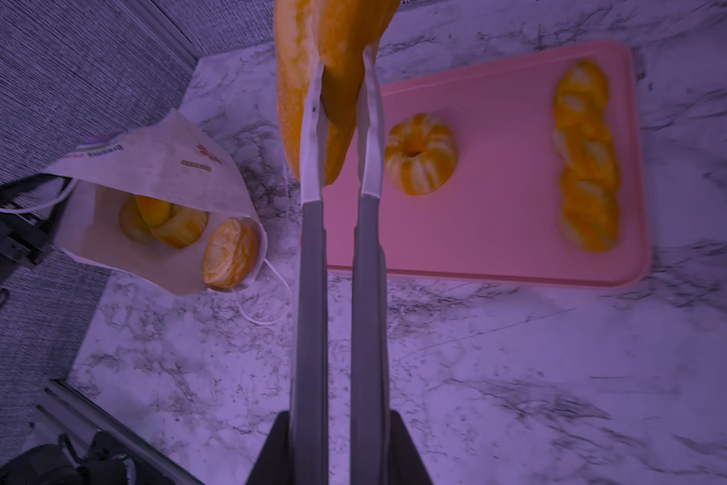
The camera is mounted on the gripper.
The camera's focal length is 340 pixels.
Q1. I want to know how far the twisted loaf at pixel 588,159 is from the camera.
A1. 32.3 cm

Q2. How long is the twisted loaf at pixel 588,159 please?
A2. 19.8 cm

